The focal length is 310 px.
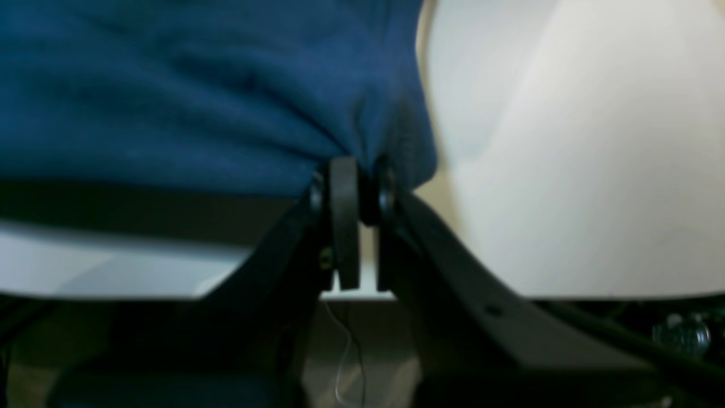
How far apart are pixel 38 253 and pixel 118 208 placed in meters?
0.040

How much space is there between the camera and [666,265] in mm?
282

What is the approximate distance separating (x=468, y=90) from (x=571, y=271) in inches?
6.54

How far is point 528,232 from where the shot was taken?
0.756ft

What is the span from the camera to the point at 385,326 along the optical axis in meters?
1.035

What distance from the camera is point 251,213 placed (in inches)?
6.33

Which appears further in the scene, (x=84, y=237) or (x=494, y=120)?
(x=494, y=120)

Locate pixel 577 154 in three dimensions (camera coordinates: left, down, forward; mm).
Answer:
(-165, -39, 238)

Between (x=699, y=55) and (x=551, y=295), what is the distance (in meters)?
0.259

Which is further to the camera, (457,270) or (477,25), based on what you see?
(477,25)

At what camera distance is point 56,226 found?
0.149 m

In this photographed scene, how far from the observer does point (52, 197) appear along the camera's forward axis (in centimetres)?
14.8

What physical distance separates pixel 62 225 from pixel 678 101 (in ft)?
1.482

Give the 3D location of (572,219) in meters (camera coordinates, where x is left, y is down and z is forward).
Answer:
(-0.164, 0.012, 0.243)

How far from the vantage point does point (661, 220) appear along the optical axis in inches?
10.81

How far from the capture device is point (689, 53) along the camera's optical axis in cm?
26.8

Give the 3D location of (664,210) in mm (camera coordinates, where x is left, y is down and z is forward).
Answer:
(-271, 5, 275)

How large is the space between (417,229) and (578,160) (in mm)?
225

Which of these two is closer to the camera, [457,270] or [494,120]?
[457,270]

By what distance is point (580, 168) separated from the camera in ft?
0.789

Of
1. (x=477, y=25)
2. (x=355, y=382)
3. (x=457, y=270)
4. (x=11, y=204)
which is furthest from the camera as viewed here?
(x=355, y=382)

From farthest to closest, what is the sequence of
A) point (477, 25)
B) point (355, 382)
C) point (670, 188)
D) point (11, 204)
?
1. point (355, 382)
2. point (670, 188)
3. point (477, 25)
4. point (11, 204)

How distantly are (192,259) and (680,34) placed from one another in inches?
16.48
